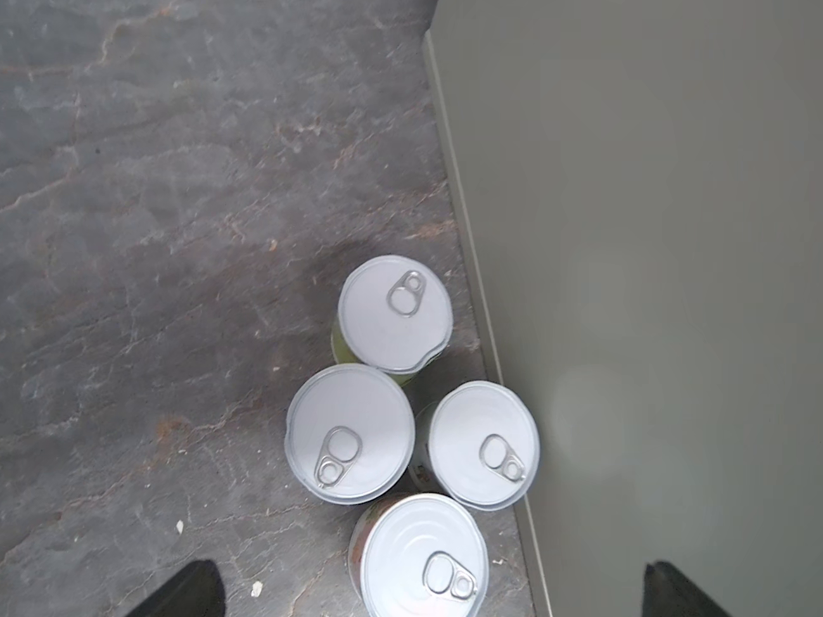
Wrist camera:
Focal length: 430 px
Set the gripper width for the can at (x=349, y=436): how wide is it? Answer in inches.
Answer: 2.9
Guess how far the can at (x=349, y=436) is from the lens. Answer in inches.
Answer: 9.7
